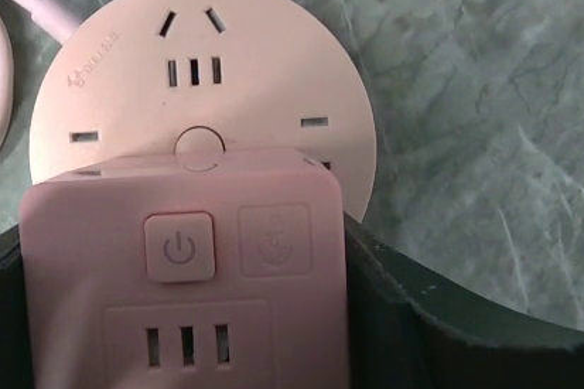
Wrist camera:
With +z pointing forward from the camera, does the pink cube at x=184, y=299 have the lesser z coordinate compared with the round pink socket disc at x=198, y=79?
yes
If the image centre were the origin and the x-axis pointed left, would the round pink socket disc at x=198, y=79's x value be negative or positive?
positive
